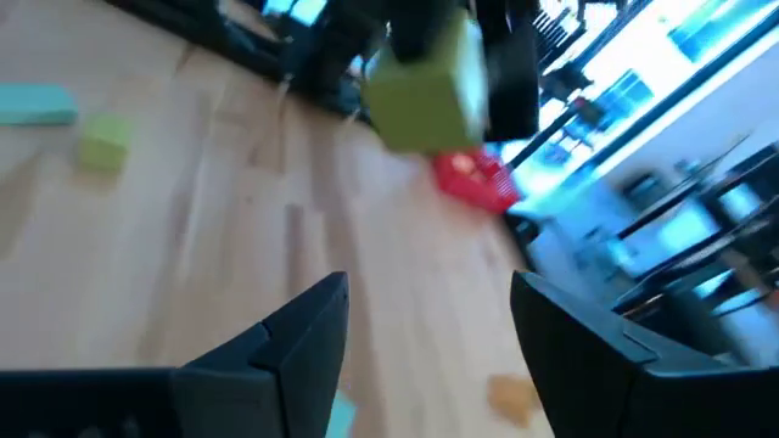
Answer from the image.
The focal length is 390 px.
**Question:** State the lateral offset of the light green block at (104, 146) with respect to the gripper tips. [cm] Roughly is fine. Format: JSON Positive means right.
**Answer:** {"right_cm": -24}

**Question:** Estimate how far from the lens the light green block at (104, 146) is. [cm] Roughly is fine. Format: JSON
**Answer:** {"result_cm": 31}

